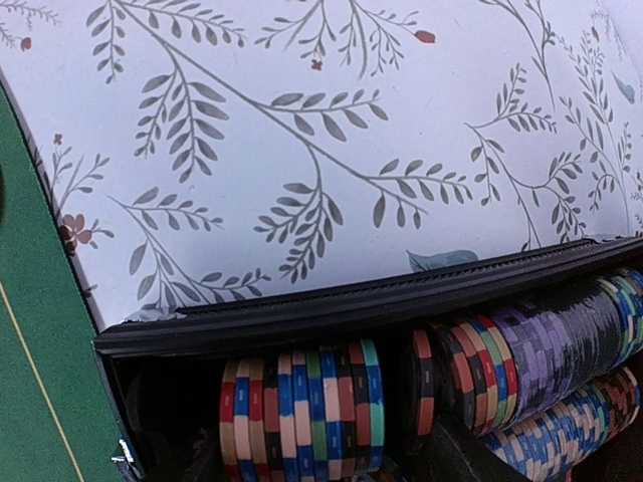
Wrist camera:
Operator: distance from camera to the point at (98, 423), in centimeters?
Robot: About 9.6 centimeters.
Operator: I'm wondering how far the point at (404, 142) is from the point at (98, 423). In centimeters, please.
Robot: About 15.1 centimeters.
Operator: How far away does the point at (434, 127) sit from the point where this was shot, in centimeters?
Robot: About 11.2 centimeters.
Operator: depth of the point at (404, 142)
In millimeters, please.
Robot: About 110 millimeters.
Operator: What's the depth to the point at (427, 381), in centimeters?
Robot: About 7.5 centimeters.
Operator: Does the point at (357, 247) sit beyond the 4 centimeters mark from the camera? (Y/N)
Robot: Y.
